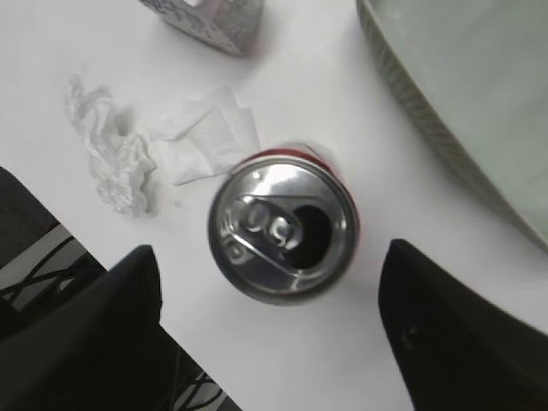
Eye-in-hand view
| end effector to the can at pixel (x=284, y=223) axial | 28 mm |
